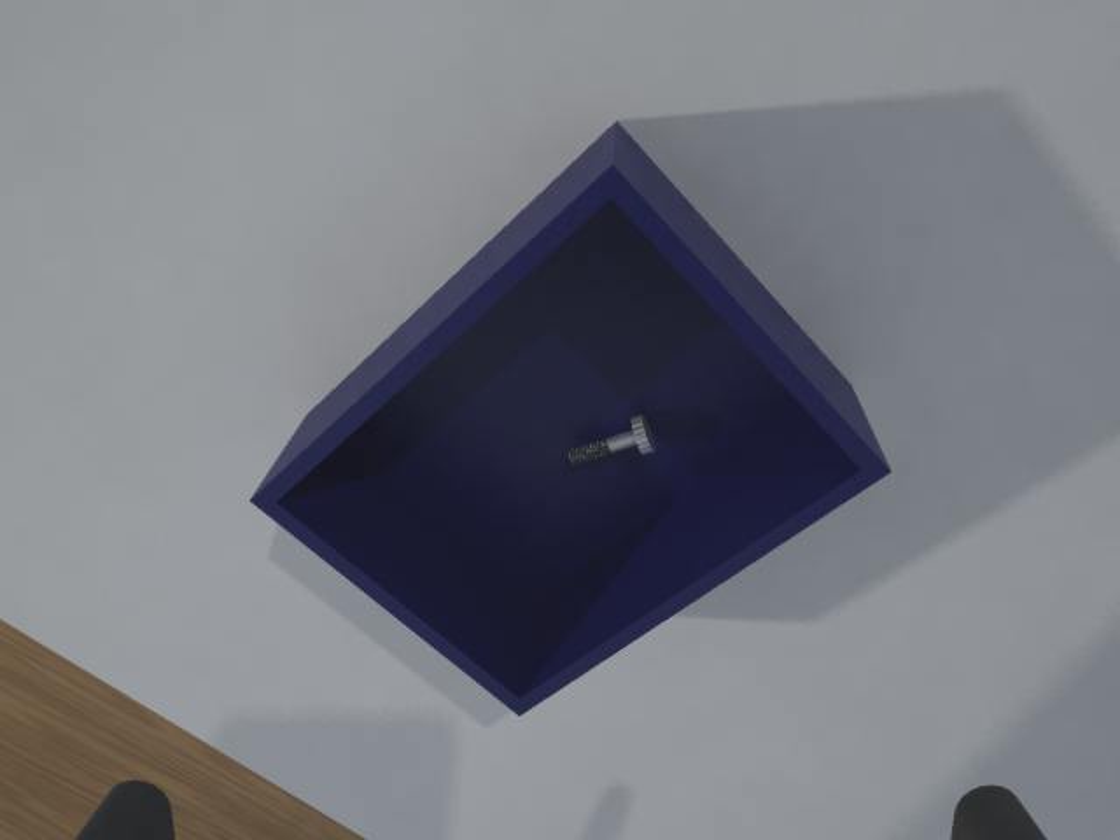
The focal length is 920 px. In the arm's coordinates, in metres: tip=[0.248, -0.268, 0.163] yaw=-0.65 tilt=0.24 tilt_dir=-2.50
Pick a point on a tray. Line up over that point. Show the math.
Tray: at (548, 382)
Where the gripper would land: (596, 400)
Gap right in the picture ≈ -0.012 m
Gap up in the picture ≈ 0.005 m
Picture right, in the arm's axes = (cos(yaw), sin(yaw)) = (cos(-0.65), sin(-0.65)) = (0.796, -0.605)
Picture up, in the arm's axes = (-sin(yaw), cos(yaw)) = (0.605, 0.796)
Move = gap right × picture right + gap up × picture up = -0.012 × (0.796, -0.605) + 0.005 × (0.605, 0.796) = (-0.007, 0.011) m
Target = tip + move = (0.248, -0.268) + (-0.007, 0.011) = (0.241, -0.257) m
Length of the move = √((-0.007)² + 0.011²) = 0.013 m
Lined up before moving (within 0.02 m)? 0.013 < 0.02, so yes
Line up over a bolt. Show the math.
Bolt: at (618, 443)
Where the gripper would land: (596, 400)
Gap right in the picture ≈ 0.005 m
Gap up in the picture ≈ -0.009 m
Picture right, in the arm's axes = (cos(yaw), sin(yaw)) = (cos(-0.65), sin(-0.65)) = (0.796, -0.605)
Picture up, in the arm's axes = (-sin(yaw), cos(yaw)) = (0.605, 0.796)
Move = gap right × picture right + gap up × picture up = 0.005 × (0.796, -0.605) + (-0.009) × (0.605, 0.796) = (-0.001, -0.010) m
Target = tip + move = (0.248, -0.268) + (-0.001, -0.010) = (0.247, -0.278) m
Length of the move = √((-0.001)² + (-0.010)²) = 0.010 m
Lined up before moving (within 0.02 m)? 0.010 < 0.02, so yes
